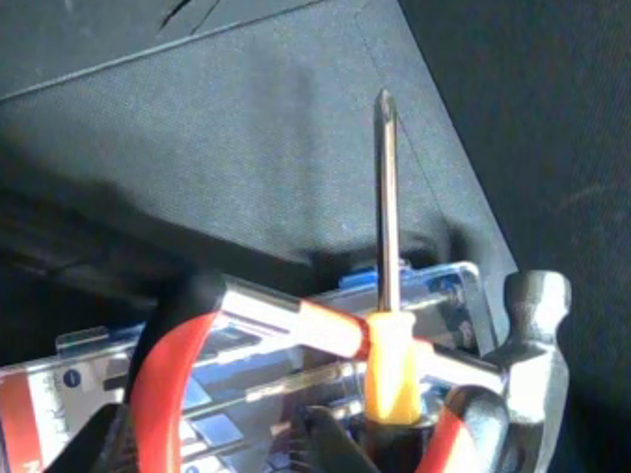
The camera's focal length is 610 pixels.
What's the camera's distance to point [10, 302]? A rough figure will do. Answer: 13 cm
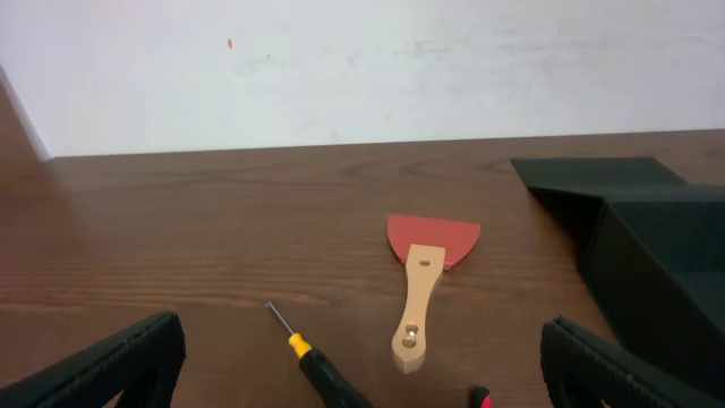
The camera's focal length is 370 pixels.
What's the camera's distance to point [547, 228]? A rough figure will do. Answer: 40 cm
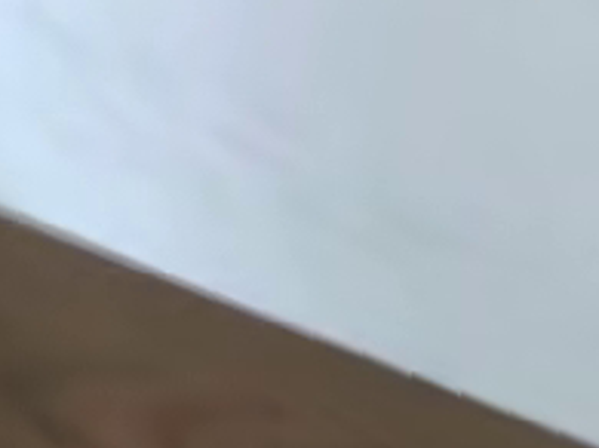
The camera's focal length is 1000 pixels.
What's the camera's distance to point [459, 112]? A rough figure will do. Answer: 56 cm
